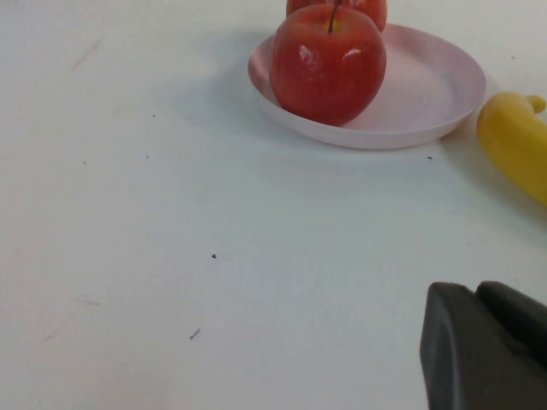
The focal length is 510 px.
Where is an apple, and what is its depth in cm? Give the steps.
Pixel: (327, 63)
Endpoints: (271, 44), (382, 81)
Span in pixels = √((382 - 271)² + (81 - 44)²) = 117 px
Actual span ≈ 7.9 cm
Depth = focal length · actual span / span in pixels = 510 · 7.9 / 117 = 34.4 cm
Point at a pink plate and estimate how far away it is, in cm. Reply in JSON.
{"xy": [433, 85], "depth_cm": 42.2}
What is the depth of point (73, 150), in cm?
36.0
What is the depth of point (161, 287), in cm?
27.0
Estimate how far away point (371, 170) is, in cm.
34.5
